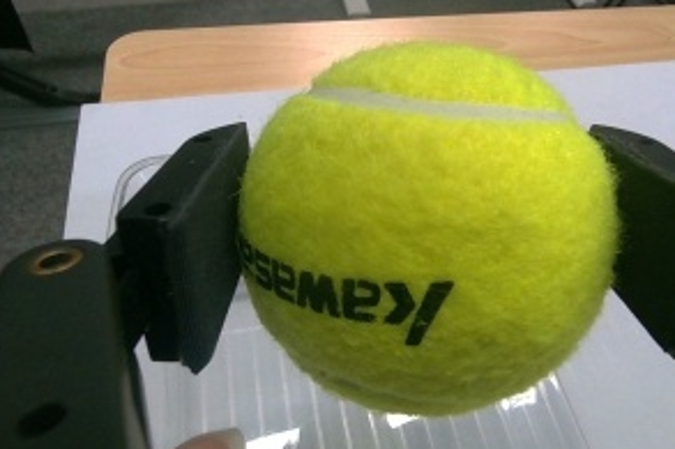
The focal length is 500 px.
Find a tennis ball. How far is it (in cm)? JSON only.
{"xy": [429, 222], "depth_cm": 7.3}
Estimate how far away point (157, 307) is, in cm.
7.9
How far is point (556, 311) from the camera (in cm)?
8.0
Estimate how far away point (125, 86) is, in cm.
32.1
